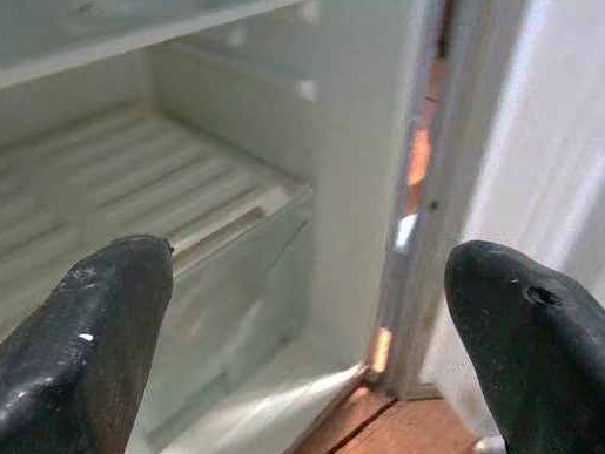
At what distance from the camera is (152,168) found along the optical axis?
1.510 feet

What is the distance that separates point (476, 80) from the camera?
0.337 meters

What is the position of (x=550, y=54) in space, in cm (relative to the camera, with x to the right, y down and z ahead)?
(15.0, -10.5, 29.6)

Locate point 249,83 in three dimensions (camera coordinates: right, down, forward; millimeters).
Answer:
(-52, -140, 467)

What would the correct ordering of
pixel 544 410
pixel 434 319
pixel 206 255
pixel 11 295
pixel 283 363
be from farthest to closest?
pixel 283 363, pixel 434 319, pixel 206 255, pixel 11 295, pixel 544 410

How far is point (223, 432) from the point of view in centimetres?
51.6

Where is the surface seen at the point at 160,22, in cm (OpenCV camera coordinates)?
(-8.6, -12.4, 28.6)

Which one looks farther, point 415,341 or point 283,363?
point 283,363

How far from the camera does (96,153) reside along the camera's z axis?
18.83 inches

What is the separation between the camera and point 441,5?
32.6 centimetres

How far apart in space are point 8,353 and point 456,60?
342mm

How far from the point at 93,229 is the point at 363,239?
0.824ft

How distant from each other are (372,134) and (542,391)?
353 millimetres

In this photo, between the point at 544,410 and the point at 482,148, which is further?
the point at 482,148

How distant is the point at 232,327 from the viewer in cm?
50.7

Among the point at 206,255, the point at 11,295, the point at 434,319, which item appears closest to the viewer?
the point at 11,295

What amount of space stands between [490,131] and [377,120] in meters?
0.090

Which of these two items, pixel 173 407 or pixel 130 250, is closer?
pixel 130 250

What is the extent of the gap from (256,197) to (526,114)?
0.737 feet

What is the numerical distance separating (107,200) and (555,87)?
1.161 ft

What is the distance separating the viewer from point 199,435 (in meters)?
0.509

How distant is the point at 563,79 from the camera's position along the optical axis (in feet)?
0.961

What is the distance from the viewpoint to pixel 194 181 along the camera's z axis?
0.448 metres
